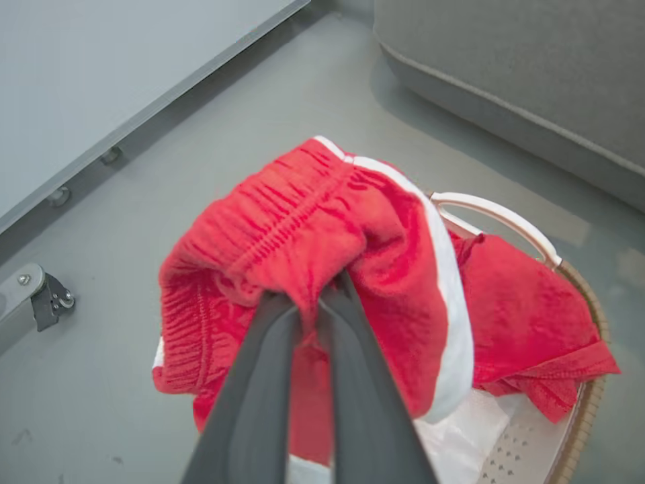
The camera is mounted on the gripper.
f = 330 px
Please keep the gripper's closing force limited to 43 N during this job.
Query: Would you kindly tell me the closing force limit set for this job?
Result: It is 43 N.
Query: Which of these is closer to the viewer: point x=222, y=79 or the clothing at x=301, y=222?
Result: The clothing at x=301, y=222
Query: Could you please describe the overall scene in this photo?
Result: A dark two-fingered gripper is holding a red garment with white trim and an elastic waistband above a grey floor. Behind it is a light basket with a handle, containing more red fabric and some white material. A grey upholstered piece and a pale flat surface are at the upper edges of the view.
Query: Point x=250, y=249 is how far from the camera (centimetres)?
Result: 9.2 cm
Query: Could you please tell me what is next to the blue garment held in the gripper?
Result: The garment held in the gripper is actually red with white trim, and it is next to a basket.
